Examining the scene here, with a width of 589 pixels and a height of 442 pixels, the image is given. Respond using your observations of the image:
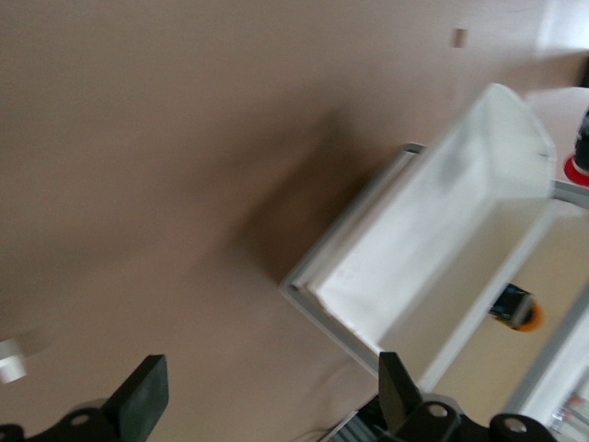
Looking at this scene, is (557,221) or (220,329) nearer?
(557,221)

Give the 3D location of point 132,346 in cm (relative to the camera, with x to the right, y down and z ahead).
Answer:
(-17.2, 12.8, 37.2)

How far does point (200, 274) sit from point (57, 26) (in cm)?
24.8

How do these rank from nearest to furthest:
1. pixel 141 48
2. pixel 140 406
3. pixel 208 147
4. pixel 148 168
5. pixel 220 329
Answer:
1. pixel 140 406
2. pixel 141 48
3. pixel 148 168
4. pixel 208 147
5. pixel 220 329

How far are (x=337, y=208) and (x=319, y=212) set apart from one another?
3.3 centimetres

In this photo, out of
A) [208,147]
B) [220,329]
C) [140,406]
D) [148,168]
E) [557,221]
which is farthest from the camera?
[220,329]

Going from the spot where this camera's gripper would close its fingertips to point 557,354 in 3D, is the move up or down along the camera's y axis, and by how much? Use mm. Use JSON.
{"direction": "down", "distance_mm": 45}

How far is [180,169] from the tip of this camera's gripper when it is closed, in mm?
222

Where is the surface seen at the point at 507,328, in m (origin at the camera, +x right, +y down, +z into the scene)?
(0.203, 0.100, 0.341)

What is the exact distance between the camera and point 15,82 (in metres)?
0.234

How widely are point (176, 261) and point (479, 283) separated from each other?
0.314 m

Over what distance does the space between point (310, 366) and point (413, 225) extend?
1.143ft

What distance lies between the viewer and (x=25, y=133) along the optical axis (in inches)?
9.75

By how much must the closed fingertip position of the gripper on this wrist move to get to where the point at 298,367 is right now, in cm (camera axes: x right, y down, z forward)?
(1.2, 17.2, 42.0)

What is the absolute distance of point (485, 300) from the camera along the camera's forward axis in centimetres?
34.7

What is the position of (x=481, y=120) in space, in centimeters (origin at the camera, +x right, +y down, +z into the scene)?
(18.6, -10.6, 35.8)

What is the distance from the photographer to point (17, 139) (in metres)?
0.246

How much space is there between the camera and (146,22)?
26.6cm

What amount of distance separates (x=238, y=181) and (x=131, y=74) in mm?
140

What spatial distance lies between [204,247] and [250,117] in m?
0.143

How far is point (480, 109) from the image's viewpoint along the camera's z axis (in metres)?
0.346

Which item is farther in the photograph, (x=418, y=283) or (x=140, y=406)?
(x=418, y=283)

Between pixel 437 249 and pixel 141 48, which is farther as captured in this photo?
pixel 437 249

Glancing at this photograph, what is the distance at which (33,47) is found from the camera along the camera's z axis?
23.3cm

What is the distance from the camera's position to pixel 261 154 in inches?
14.88

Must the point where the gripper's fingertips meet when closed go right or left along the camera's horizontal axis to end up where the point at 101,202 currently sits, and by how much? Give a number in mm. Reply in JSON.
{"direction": "left", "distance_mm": 153}

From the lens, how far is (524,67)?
66.9 cm
